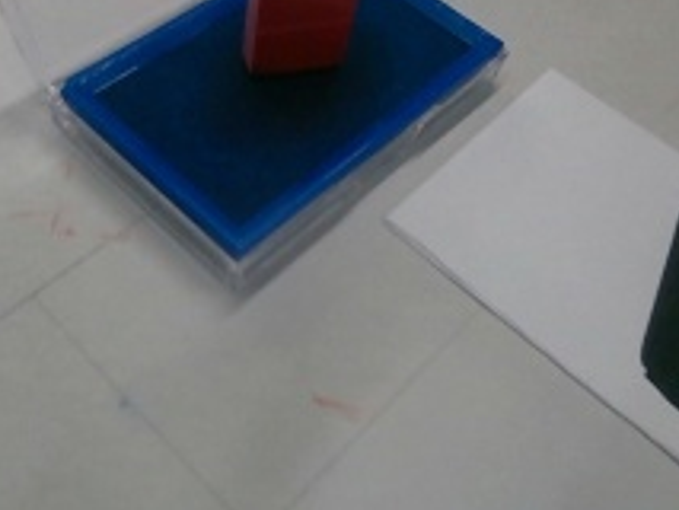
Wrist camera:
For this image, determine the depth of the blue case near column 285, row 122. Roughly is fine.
9 inches
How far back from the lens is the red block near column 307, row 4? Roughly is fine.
8 inches
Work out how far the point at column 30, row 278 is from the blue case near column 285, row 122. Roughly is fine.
4 inches
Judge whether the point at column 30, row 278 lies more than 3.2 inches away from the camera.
Yes
